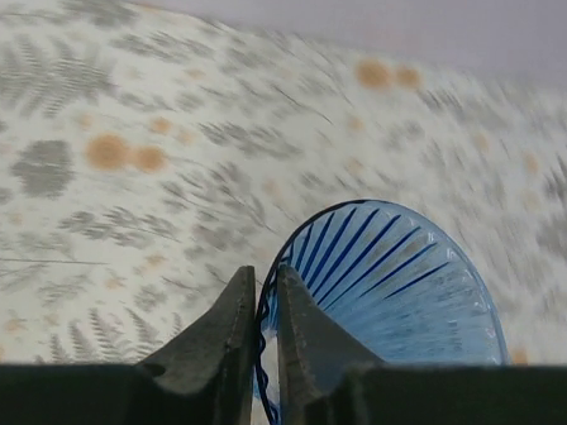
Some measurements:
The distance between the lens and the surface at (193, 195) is 47.3 cm.
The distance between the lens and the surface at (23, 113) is 47.7 cm.
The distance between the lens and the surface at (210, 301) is 44.2 cm.
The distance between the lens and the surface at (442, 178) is 51.7 cm.
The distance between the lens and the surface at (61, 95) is 48.9 cm.
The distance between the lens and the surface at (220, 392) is 6.6 cm.
